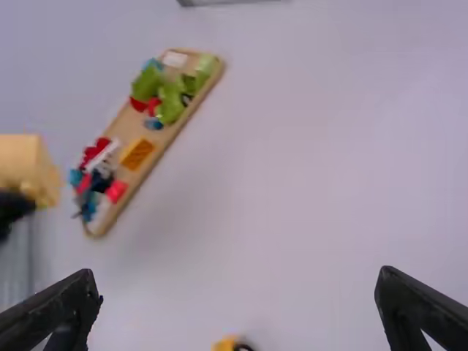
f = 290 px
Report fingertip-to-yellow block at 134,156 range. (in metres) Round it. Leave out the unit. 0.43
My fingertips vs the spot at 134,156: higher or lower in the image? lower
